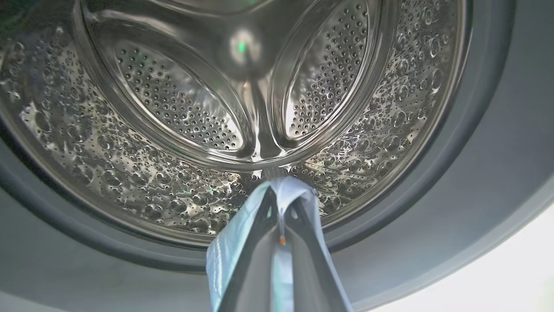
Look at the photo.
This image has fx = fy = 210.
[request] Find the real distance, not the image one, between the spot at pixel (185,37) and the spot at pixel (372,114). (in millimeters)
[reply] approx. 328 millimeters
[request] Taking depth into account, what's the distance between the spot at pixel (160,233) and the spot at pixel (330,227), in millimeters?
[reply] approx. 173 millimeters
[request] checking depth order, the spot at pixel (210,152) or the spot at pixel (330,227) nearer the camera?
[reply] the spot at pixel (330,227)
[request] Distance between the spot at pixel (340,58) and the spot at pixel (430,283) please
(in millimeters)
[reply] approx. 359 millimeters
